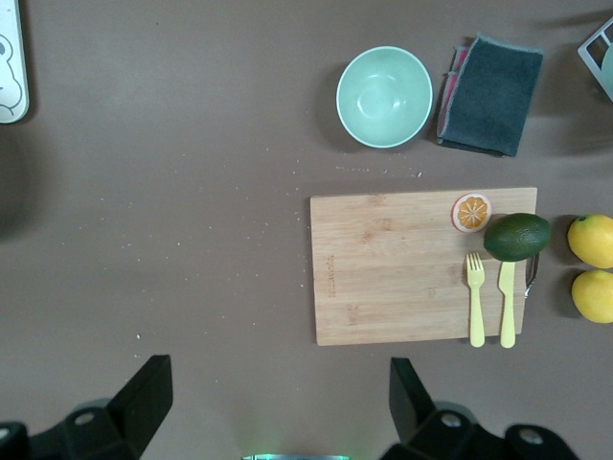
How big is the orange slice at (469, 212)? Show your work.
Actual size ≈ 5.8 cm
Opposite edges: (452, 212), (491, 212)
Size in pixels = 491 - 452 = 39 px
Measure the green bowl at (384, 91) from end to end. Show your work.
Actual size ≈ 12.1 cm
Opposite edges: (349, 132), (420, 61)
Size in pixels = √((420 - 349)² + (132 - 61)²) = 100 px
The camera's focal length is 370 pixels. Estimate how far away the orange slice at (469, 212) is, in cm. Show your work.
Distance = focal length · actual size / size in pixels = 370 · 5.8 / 39 = 55.0 cm
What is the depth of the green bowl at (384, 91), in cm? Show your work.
Distance = focal length · actual size / size in pixels = 370 · 12.1 / 100 = 44.8 cm
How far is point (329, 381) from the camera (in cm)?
62.1
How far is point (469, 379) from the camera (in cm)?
62.4
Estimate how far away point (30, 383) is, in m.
0.612
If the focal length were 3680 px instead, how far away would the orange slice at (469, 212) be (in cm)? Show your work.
Distance = focal length · actual size / size in pixels = 3680 · 5.8 / 39 = 547.3 cm
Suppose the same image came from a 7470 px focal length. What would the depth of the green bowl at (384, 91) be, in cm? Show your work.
Distance = focal length · actual size / size in pixels = 7470 · 12.1 / 100 = 903.9 cm
